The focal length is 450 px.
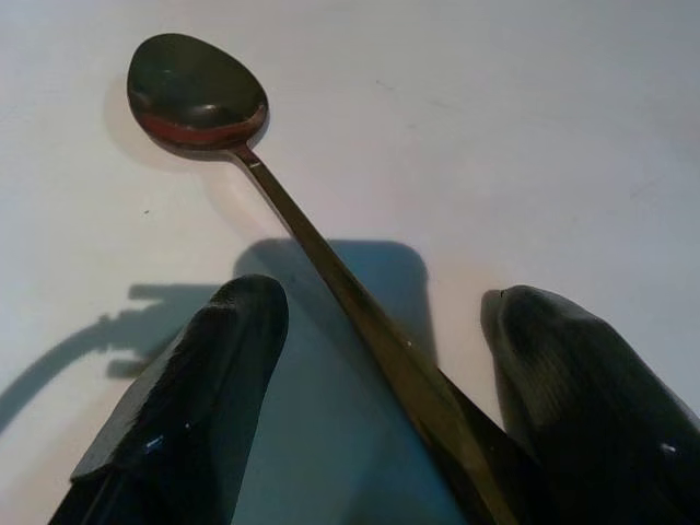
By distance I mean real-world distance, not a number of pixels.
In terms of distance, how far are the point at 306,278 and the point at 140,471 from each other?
6.7cm

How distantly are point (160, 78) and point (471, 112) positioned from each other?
4.14 inches

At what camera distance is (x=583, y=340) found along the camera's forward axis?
0.073 m

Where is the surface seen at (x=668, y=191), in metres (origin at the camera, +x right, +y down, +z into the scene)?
(0.098, -0.022, 0.137)

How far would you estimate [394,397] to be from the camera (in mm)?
101

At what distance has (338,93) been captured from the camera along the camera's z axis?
0.533 ft

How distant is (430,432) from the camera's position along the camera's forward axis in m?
0.092

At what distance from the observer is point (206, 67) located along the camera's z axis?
0.144m

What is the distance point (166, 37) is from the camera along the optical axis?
0.490ft

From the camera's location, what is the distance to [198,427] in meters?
0.061

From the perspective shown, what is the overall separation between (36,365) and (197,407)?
0.069m

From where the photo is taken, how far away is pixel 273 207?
0.430 ft

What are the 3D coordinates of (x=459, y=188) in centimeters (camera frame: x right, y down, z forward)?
(3.2, -2.3, 13.7)

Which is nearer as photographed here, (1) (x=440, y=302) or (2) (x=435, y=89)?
(1) (x=440, y=302)

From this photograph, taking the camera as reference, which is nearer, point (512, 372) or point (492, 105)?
point (512, 372)

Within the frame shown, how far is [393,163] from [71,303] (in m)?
0.100

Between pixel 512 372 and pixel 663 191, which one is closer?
pixel 512 372

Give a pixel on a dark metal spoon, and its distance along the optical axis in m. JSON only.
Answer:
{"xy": [198, 101], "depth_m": 0.136}
